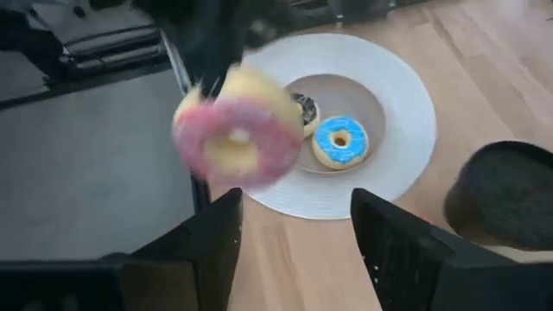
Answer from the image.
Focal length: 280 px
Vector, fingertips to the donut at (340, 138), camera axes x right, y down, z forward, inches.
(3.4, -1.7, 12.4)

